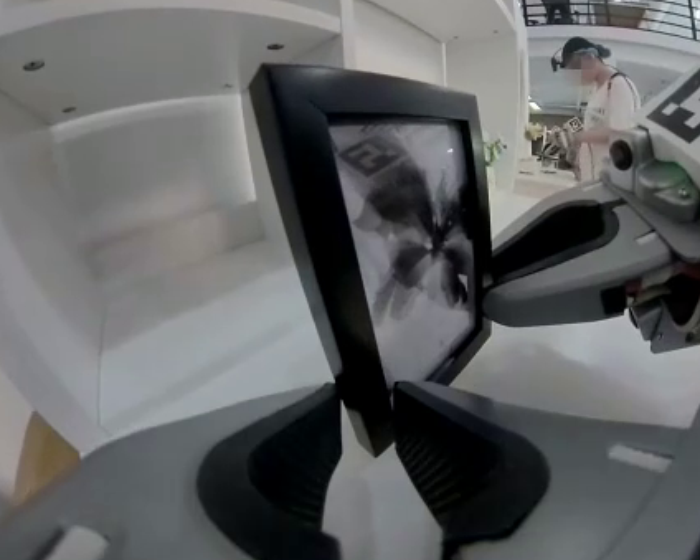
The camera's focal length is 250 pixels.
[request] Is point (250,53) or is point (370,334) the farther one from the camera? Answer in JSON.
[reply] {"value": "point (250,53)"}
[request] What's the camera's distance to point (403,289), in centimetres? Round it. Answer in JSON.
[reply] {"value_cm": 10}
[request] In this photo, does point (413,448) lie less than 6.5 centimeters from the point the shot was taken from? Answer in JSON.
[reply] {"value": false}
[request] Work out how far point (477,166) is from the camera's viewpoint. (Unit: centimetres) Round it. Answer in JSON.
[reply] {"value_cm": 12}
[request] Estimate how far from the lens point (331,317) is. (Unit: centimetres) Round it. Answer in JSON.
[reply] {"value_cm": 9}
